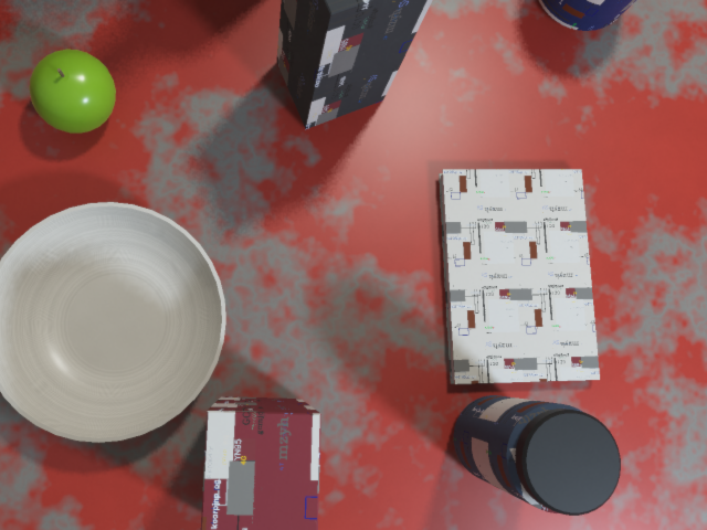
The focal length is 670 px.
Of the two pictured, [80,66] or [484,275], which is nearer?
[80,66]

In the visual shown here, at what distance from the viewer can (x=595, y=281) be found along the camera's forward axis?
58.7 centimetres

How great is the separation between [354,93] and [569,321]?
25.8cm

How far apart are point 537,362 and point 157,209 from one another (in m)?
0.34

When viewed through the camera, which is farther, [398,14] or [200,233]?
[200,233]

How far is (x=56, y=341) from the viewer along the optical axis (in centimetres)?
50.9

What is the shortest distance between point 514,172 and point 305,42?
219mm

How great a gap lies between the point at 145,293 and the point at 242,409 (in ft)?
0.60

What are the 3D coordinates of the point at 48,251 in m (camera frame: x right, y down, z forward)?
(-0.235, -0.011, 0.499)

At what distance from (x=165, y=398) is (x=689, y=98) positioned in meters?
0.53

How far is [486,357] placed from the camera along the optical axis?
21.61 inches

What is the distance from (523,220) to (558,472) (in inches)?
8.96

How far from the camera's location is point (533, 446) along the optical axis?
0.41 m

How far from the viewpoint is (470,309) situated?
55.3 cm

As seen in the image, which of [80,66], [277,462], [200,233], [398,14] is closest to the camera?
[277,462]

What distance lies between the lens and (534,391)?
1.852 ft

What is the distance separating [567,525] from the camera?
0.55 meters

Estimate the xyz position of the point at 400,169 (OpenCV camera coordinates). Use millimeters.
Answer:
(40, -82, 576)

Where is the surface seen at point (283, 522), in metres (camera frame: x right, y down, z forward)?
(-0.038, 0.141, 0.362)

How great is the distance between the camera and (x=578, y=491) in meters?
0.41

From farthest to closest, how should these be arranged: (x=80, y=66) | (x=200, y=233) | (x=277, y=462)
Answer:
1. (x=200, y=233)
2. (x=80, y=66)
3. (x=277, y=462)

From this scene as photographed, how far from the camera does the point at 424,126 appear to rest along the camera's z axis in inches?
23.03
